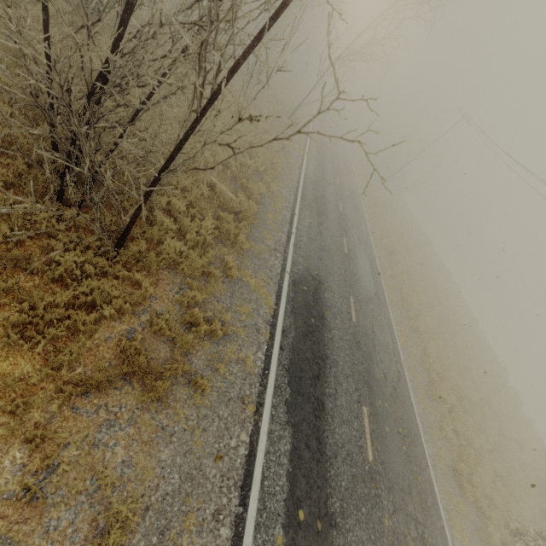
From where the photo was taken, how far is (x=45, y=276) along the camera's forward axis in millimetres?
5109

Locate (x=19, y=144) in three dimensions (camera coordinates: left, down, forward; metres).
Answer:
(5.20, -2.63, 5.60)

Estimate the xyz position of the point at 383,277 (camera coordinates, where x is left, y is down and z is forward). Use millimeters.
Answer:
(-7246, 308, 17906)

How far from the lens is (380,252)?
20.9 meters

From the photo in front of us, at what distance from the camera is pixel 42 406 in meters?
4.09

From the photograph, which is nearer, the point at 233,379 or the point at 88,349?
the point at 88,349

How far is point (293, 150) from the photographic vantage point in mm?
20281

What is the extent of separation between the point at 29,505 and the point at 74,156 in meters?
6.77

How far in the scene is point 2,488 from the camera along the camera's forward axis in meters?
3.41

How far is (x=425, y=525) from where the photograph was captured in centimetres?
761

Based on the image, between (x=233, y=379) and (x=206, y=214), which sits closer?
(x=233, y=379)

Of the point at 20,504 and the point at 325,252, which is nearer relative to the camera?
the point at 20,504

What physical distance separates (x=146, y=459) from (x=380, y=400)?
769 centimetres

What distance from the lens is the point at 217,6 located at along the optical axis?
11.7 ft

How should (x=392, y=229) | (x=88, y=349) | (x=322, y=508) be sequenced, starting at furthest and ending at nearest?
(x=392, y=229)
(x=322, y=508)
(x=88, y=349)

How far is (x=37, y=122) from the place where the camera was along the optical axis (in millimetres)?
6648

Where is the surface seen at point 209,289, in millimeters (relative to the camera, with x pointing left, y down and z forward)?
(1630, 427, 7000)

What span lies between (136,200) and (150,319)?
361 centimetres

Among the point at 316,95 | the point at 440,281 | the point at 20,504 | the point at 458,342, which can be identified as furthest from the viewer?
the point at 316,95

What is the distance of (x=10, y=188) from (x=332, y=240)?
492 inches

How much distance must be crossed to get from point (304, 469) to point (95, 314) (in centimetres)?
547
